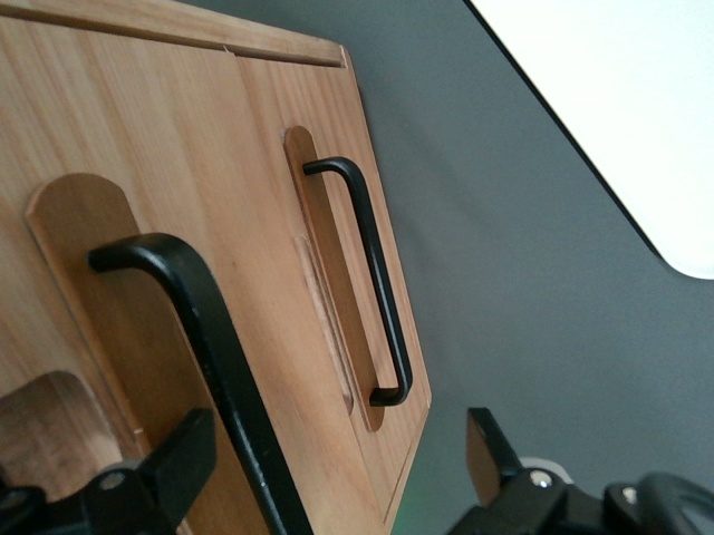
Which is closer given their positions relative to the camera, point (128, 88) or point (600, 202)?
point (128, 88)

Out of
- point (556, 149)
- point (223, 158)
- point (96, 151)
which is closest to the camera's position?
point (96, 151)

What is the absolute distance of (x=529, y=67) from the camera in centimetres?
30.3

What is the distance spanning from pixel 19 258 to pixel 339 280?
17.9 centimetres

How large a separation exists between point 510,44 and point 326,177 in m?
0.165

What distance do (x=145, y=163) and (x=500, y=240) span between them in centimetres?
28.4

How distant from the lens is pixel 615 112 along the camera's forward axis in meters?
0.295

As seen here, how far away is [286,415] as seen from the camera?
0.206 m

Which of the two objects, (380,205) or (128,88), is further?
(380,205)

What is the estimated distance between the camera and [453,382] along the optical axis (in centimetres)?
42.7

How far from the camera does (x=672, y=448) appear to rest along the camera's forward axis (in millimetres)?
372

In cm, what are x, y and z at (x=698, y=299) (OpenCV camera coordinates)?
(25.5, 2.4, 32.2)

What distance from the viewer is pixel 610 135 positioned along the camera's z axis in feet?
0.987

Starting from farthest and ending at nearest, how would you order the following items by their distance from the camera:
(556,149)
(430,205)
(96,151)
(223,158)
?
(430,205)
(556,149)
(223,158)
(96,151)

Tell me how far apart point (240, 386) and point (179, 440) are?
0.072 feet

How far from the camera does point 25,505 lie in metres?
0.093

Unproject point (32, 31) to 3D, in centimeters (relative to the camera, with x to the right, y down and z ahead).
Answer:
(-9.2, -6.6, 12.0)

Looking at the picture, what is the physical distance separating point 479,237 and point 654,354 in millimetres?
171

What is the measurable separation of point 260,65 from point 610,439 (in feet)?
1.375

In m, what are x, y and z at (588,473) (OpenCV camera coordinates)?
(0.218, 0.198, 0.410)

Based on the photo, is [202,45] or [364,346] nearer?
[202,45]

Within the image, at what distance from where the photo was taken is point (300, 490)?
209 mm

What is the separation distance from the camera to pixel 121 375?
126 mm
